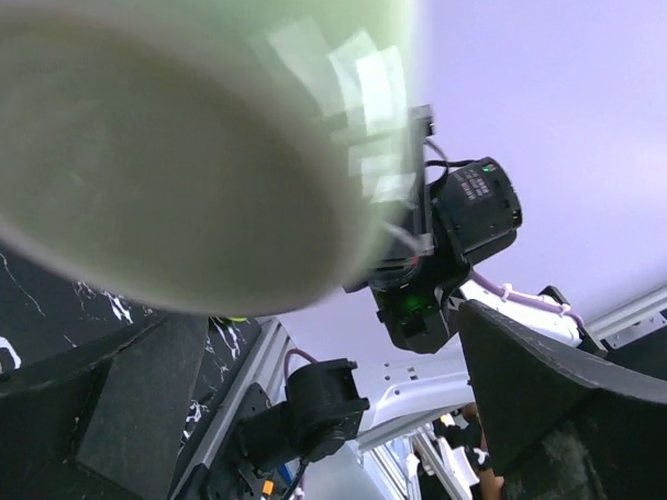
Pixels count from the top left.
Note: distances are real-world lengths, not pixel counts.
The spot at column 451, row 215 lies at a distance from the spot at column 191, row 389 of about 8 inches.
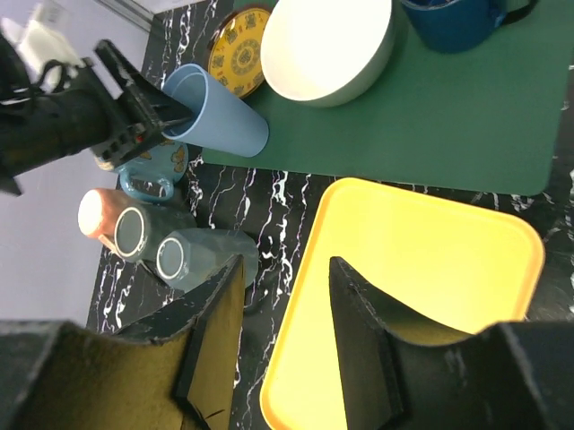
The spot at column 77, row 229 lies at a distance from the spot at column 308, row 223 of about 19 inches.
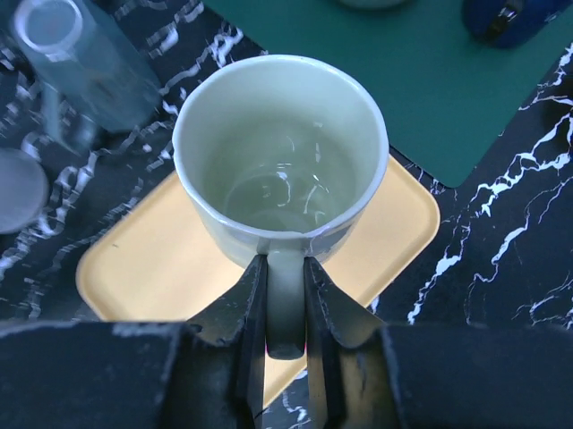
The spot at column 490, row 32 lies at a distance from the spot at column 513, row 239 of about 8 inches.
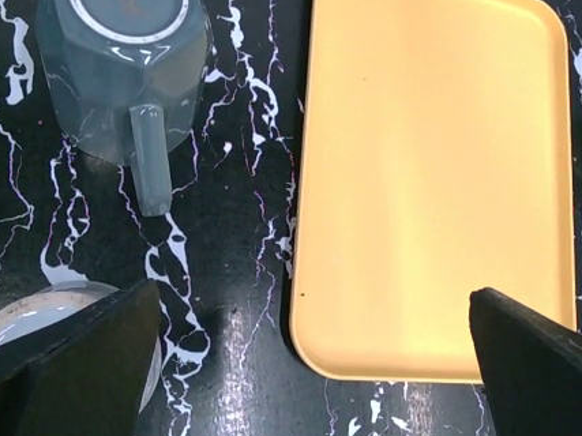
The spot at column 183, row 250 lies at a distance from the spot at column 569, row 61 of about 14 inches.
